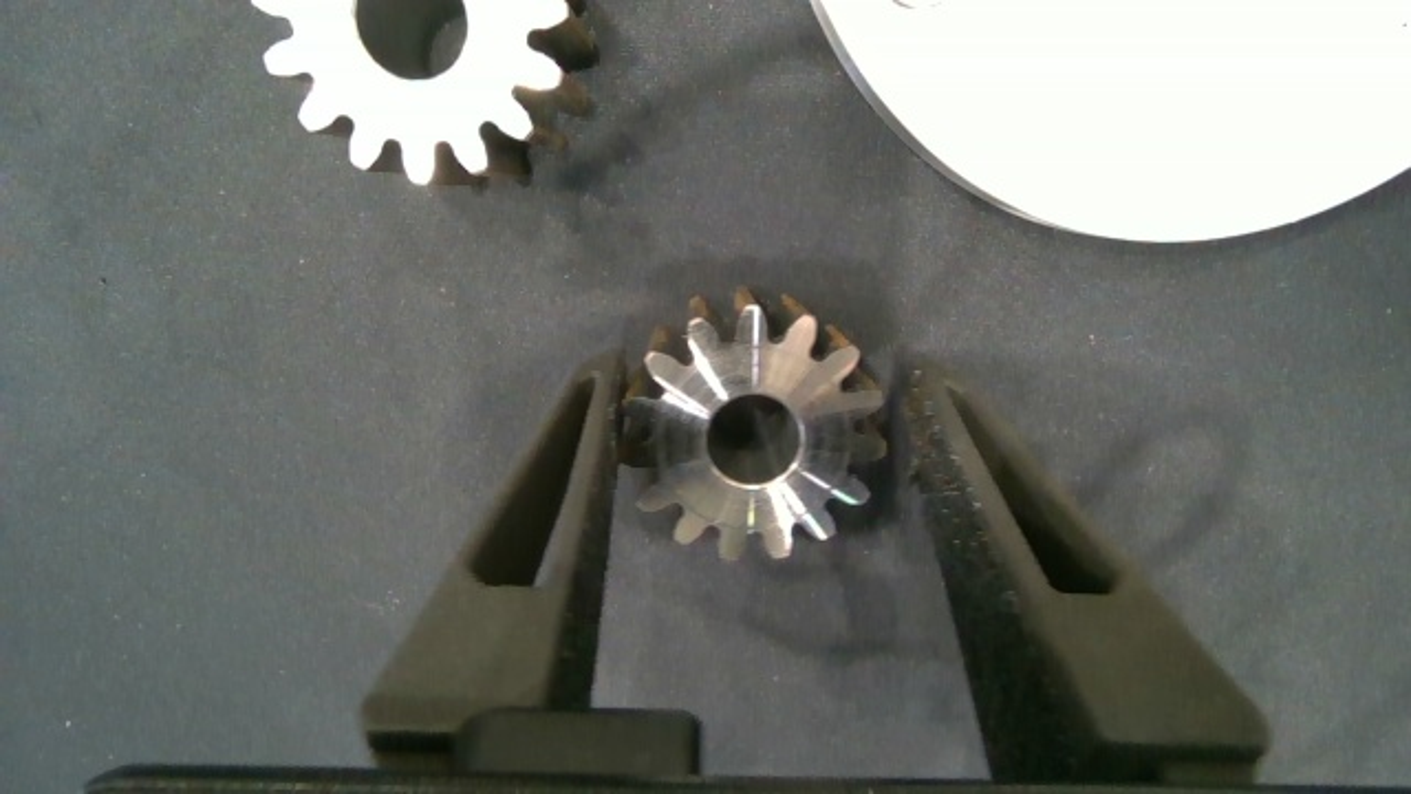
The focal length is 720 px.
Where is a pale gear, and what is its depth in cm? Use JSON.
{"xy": [419, 111], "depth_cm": 9.9}
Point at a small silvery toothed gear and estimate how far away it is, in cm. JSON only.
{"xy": [761, 433], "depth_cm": 12.6}
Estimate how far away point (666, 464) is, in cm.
12.0
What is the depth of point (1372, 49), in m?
0.11
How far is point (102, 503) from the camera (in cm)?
14.0
